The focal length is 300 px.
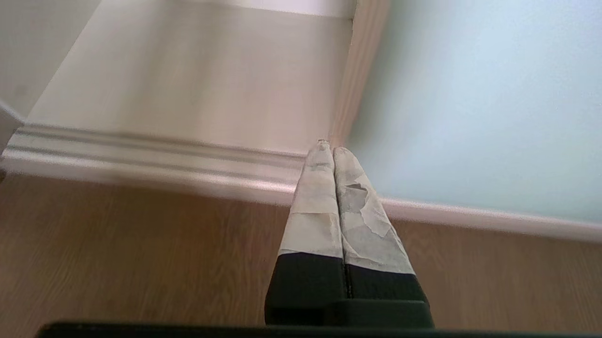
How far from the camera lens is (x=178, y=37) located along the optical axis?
82.7cm

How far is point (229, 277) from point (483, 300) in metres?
0.56

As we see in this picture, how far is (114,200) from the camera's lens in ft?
2.33

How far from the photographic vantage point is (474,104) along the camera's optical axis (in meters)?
0.35

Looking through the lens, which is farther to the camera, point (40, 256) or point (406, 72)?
point (40, 256)

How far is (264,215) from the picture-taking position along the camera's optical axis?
71.4 cm

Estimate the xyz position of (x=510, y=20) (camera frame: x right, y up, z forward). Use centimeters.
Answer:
(17.5, 12.7, 25.2)

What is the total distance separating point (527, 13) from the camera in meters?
0.24

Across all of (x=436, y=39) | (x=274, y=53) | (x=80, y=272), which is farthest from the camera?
(x=274, y=53)

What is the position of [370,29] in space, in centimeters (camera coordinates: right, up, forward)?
(6.0, 12.7, 27.0)

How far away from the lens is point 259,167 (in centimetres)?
69.0

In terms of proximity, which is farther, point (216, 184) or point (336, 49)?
point (336, 49)

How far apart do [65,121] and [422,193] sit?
2.724 feet

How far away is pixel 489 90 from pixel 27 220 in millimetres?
926

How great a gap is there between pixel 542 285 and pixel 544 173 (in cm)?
36.0

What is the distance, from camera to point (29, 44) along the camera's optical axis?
0.69 m

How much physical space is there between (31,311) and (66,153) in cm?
33.4

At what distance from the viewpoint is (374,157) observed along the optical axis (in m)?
0.49

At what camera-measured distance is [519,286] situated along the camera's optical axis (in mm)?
679

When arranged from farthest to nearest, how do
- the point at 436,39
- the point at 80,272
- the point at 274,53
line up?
the point at 274,53, the point at 80,272, the point at 436,39

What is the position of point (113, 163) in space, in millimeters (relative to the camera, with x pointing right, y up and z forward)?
(-433, 18, 678)

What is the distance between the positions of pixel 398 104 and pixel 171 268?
1.886 feet

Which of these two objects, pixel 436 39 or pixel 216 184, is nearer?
pixel 436 39
